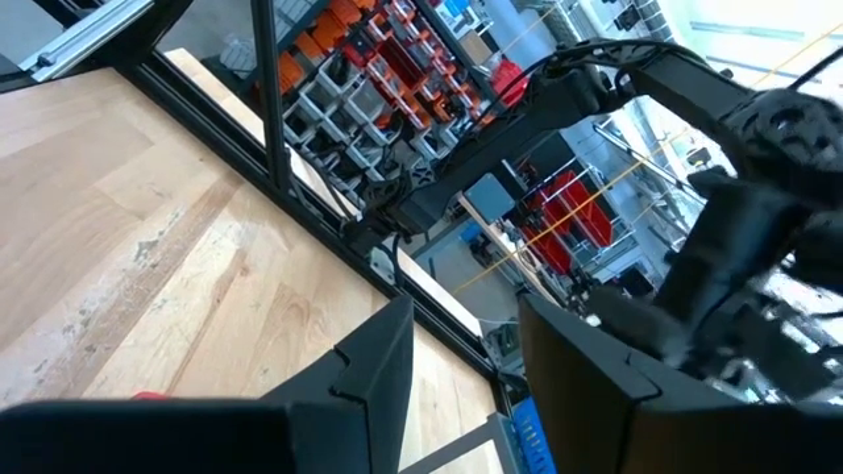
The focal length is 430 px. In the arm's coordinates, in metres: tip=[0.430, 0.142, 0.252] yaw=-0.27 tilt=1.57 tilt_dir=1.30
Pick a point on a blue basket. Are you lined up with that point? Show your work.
Blue basket: at (524, 415)
Spot straight below the gripper: below the picture
Offset right in the picture ≈ 0.218 m
Offset up in the picture ≈ 0.207 m
Picture right, in the arm's axes = (cos(yaw), sin(yaw)) = (cos(-0.27), sin(-0.27)) = (0.964, -0.267)
Picture up, in the arm's axes = (-sin(yaw), cos(yaw)) = (0.267, 0.964)
Move = offset right × picture right + offset up × picture up = 0.218 × (0.964, -0.267) + 0.207 × (0.267, 0.964) = (0.265, 0.141) m
Target = tip + move = (0.430, 0.142) + (0.265, 0.141) = (0.695, 0.283) m
Length of the move = √(0.265² + 0.141²) = 0.300 m
Lined up (within 0.02 m)? 0.300 ≥ 0.02, so no
